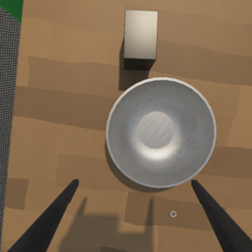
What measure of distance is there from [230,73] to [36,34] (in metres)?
0.304

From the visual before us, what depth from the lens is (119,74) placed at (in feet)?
0.927

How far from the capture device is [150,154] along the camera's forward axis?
28.7 cm

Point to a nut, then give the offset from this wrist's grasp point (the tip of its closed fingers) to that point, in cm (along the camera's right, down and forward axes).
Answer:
(174, 214), offset (7.3, 9.9, 14.1)

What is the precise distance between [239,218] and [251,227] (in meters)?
0.028

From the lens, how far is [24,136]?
0.291m

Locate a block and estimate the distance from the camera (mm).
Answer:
[140,40], 218 mm

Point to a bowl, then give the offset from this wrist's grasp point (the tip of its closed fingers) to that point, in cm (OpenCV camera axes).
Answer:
(161, 132), offset (4.8, -3.8, 12.8)

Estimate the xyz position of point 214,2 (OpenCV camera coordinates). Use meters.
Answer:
(0.136, -0.189, 0.274)

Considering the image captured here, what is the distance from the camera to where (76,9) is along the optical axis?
275 millimetres

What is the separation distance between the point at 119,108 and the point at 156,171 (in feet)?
0.356

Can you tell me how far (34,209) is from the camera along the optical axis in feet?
0.986

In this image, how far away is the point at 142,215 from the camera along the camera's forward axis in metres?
0.301

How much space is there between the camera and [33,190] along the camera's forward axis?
0.977ft

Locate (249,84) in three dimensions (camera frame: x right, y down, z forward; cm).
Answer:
(19.9, -6.5, 28.4)

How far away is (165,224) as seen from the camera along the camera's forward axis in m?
0.303
